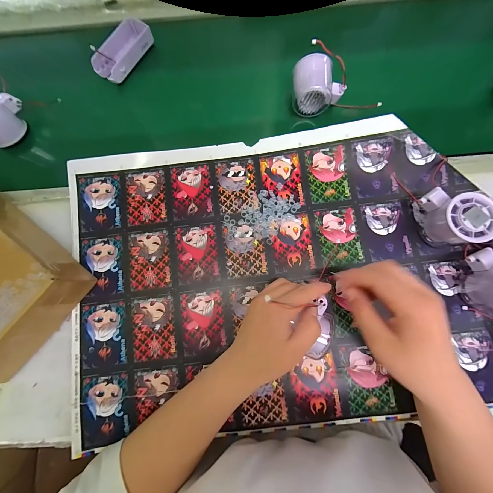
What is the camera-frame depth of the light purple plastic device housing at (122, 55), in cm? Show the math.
Edge pixels: (144, 23), (100, 77)
Physical span across the line of sight ~ 11.8 cm
Apparent span = sqrt((144 - 100)**2 + (77 - 23)**2) = 70 px
Focal length ~ 220 px
Distance from the camera = focal length * physical span / apparent span = 220 * 11.8 / 70 = 37.1 cm
